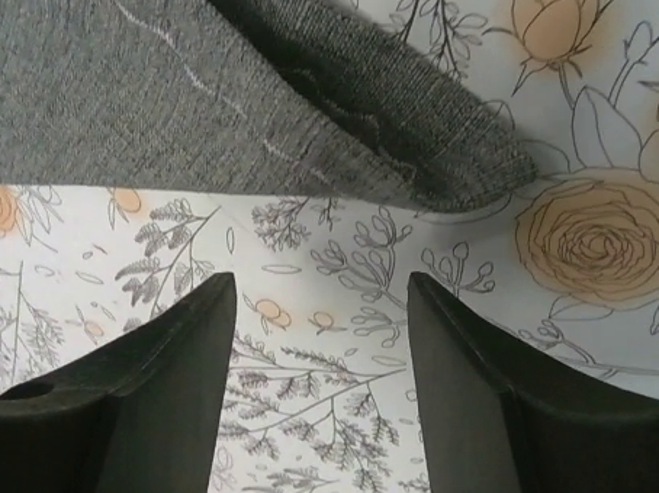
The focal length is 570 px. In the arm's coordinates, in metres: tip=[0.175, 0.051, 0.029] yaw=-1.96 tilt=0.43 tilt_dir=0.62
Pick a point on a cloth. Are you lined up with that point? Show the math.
Cloth: pixel (39, 50)
Going straight down, the gripper lands at: (347, 240)
Error right in the picture: about -0.092 m
Error up in the picture: about 0.045 m
Picture right, in the arm's axes = (cos(yaw), sin(yaw)) = (cos(-1.96), sin(-1.96)) = (-0.379, -0.925)
Picture up, in the arm's axes = (-sin(yaw), cos(yaw)) = (0.925, -0.379)
Move = error right * picture right + error up * picture up = -0.092 * (-0.379, -0.925) + 0.045 * (0.925, -0.379) = (0.076, 0.068) m
Target = tip + move = (0.175, 0.051) + (0.076, 0.068) = (0.251, 0.119) m
Distance to move = sqrt(0.076^2 + 0.068^2) = 0.102 m
Lined up (within 0.02 m)? 0.102 >= 0.02, so no
